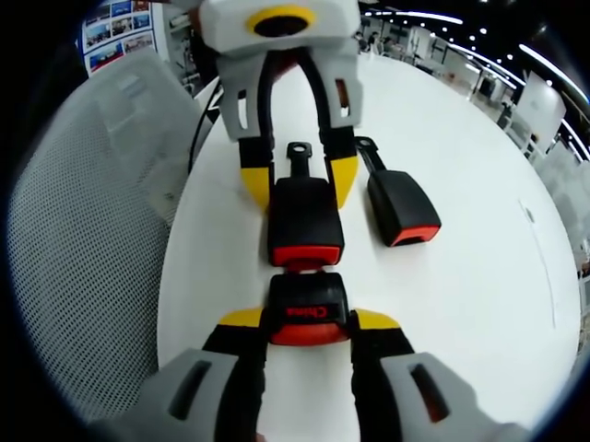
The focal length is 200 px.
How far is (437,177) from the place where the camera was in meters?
0.211

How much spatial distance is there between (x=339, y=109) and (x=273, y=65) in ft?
0.180

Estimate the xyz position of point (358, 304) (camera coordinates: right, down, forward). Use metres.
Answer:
(0.042, 0.058, 0.132)

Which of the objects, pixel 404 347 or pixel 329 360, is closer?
pixel 404 347

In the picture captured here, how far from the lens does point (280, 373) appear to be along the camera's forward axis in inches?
4.13

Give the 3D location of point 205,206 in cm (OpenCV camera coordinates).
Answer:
(-9.5, -1.9, 17.6)

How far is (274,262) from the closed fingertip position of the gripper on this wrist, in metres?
0.044

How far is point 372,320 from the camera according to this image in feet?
0.290

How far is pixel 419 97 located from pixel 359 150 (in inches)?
18.17

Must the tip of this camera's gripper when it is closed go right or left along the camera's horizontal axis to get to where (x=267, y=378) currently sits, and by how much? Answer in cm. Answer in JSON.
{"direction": "left", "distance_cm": 2.7}

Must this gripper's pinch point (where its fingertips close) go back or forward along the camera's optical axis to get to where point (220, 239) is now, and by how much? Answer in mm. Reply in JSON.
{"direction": "forward", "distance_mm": 32}

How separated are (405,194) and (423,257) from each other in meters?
0.060

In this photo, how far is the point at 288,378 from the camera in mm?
103

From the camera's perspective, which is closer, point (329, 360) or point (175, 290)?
point (329, 360)

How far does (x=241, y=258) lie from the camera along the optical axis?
150 millimetres

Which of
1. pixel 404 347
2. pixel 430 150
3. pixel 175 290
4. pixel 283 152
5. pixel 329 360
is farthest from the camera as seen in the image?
pixel 430 150

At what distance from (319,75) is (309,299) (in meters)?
0.145

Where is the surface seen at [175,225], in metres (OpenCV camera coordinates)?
(-0.124, -0.001, 0.164)

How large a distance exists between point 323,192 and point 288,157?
3.34 inches

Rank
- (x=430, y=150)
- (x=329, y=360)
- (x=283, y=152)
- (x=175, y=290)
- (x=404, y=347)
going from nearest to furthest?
(x=404, y=347), (x=329, y=360), (x=175, y=290), (x=283, y=152), (x=430, y=150)

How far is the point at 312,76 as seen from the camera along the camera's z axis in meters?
0.105

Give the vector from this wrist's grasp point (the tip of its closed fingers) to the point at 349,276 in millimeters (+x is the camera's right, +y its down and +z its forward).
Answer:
(34, -23, 18)

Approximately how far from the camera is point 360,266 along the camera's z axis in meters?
0.148

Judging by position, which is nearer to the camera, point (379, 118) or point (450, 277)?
point (450, 277)

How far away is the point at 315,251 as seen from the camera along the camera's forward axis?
0.128 metres

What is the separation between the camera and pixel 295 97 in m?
0.319

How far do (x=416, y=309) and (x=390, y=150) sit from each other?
0.666ft
